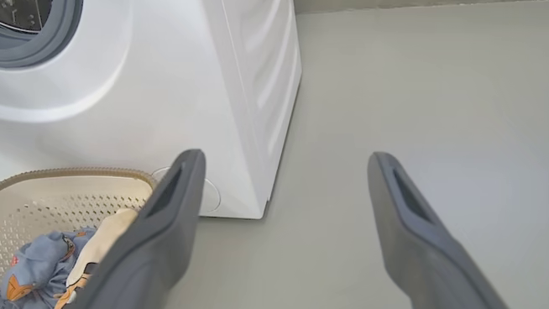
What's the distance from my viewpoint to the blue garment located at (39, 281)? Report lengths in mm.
536 millimetres.
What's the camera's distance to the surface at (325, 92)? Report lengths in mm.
875 millimetres.
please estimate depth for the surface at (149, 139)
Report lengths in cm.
55.3 centimetres.
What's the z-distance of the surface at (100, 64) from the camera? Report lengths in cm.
49.5 centimetres.
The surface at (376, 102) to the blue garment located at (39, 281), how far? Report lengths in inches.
24.7 inches.
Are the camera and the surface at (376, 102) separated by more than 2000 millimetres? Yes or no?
No.
